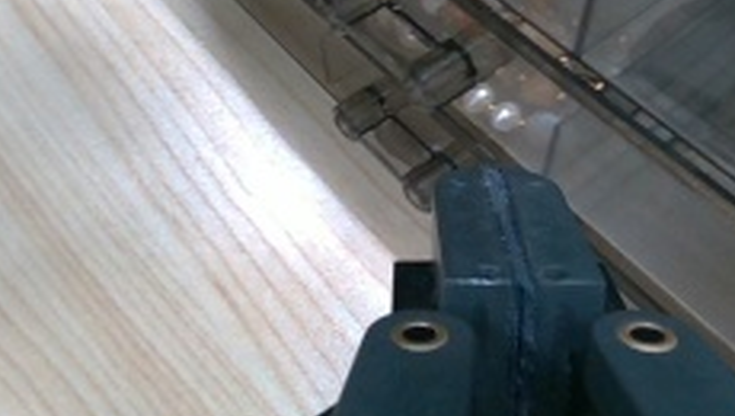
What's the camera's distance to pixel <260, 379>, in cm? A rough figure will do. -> 15 centimetres
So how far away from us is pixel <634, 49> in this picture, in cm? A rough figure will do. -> 9 centimetres
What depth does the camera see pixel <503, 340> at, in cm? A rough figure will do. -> 8 centimetres
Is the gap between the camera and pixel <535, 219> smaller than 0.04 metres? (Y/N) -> N
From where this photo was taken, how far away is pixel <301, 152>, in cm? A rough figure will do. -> 18 centimetres
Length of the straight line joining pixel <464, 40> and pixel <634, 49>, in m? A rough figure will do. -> 0.04 metres
